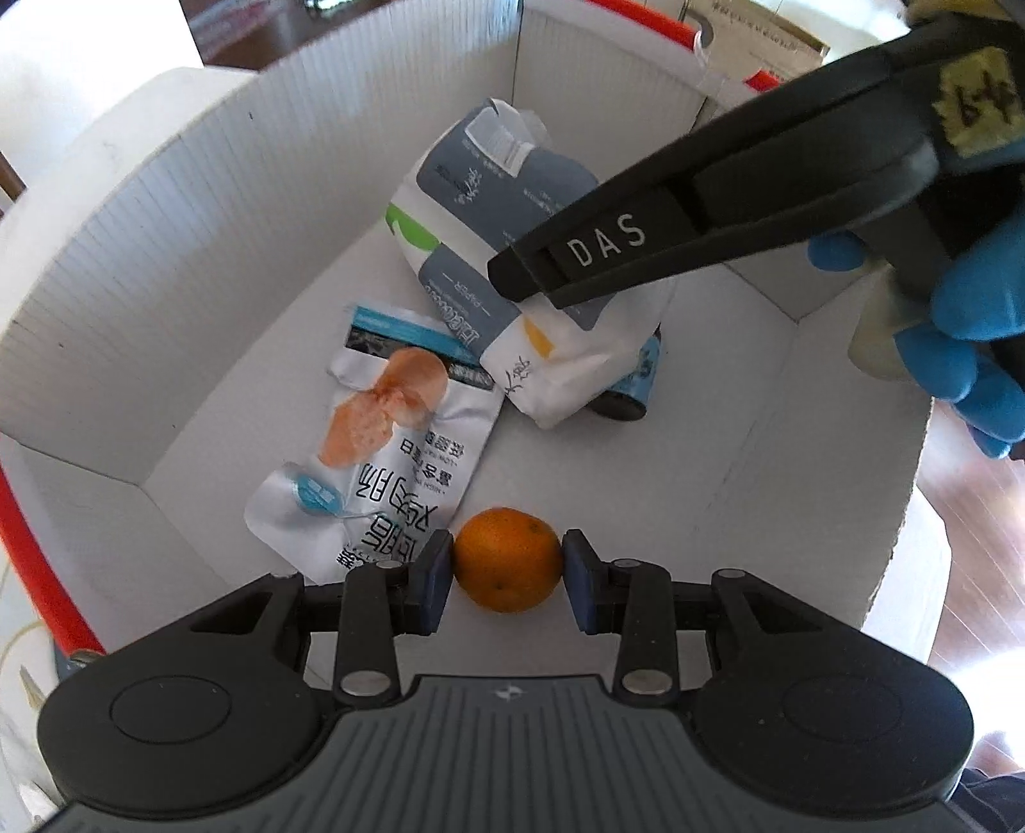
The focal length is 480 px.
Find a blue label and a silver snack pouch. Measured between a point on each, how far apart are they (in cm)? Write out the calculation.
Blue label: at (318, 498), depth ≈ 17.1 cm
Silver snack pouch: at (414, 412), depth ≈ 18.1 cm
Difference in the image plane ≈ 4.8 cm
Depth difference = 18.1 - 17.1 = 1.0 cm
Distance = √(difference in the image plane² + depth difference²) = √(4.8² + 1.0²) = 4.9 cm
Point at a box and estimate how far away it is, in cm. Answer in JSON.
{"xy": [179, 276], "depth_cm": 13.3}
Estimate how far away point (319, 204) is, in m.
0.170
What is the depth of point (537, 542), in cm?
13.3
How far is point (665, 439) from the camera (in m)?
0.210
